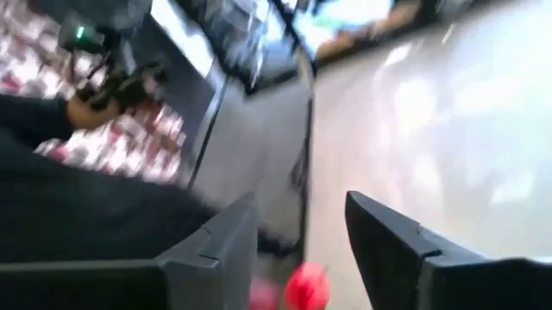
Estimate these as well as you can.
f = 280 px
closer to camera (the spot at x=400, y=30 vs the spot at x=208, y=150) ... spot at x=400, y=30
farther from lens, the spot at x=509, y=224 or the spot at x=149, y=121 ... spot at x=149, y=121
range to the spot at x=113, y=155 (meters) ... 2.11
distance the spot at x=142, y=149 to the spot at x=208, y=150 (meters) ... 0.56
depth reading for the spot at x=142, y=149 (meters) ... 2.30
the spot at x=245, y=159 depth estimate (meters) ... 2.25
